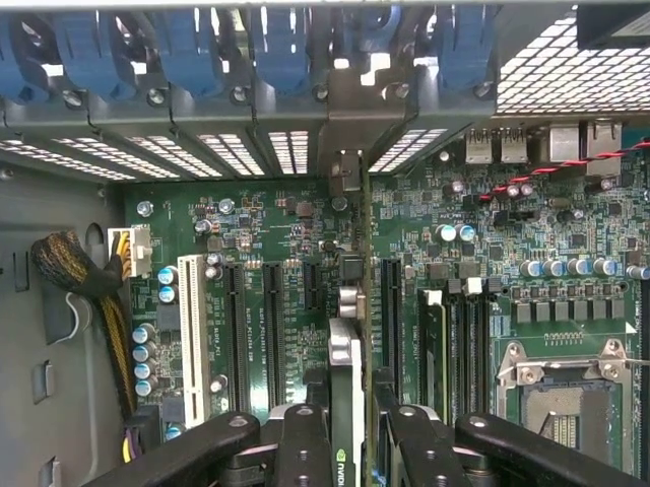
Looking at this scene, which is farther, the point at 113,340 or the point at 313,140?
the point at 113,340

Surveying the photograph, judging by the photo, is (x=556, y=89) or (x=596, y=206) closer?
(x=556, y=89)

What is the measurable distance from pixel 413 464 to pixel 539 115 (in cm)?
15.8

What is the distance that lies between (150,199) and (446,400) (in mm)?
187

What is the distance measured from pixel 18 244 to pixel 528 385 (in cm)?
24.2

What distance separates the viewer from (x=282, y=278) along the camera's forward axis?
0.685 feet

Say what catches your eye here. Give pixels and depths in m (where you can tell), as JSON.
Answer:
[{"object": "gpu", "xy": [348, 356]}, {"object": "motherboard", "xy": [489, 232], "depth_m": 0.212}]

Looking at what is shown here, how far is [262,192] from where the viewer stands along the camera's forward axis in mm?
207

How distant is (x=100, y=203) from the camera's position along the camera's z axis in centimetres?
19.3

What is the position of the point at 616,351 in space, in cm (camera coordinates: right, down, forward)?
(16.1, 5.7, 21.7)

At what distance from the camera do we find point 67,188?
16.7 centimetres

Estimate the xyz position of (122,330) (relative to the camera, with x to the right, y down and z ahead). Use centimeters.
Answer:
(-9.9, 4.0, 19.5)

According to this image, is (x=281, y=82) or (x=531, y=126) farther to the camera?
(x=531, y=126)

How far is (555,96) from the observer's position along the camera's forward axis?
15.1 cm

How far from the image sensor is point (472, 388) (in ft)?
0.700

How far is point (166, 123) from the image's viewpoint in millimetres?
101

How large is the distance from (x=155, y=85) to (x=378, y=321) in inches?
6.08

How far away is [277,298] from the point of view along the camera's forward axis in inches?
8.16
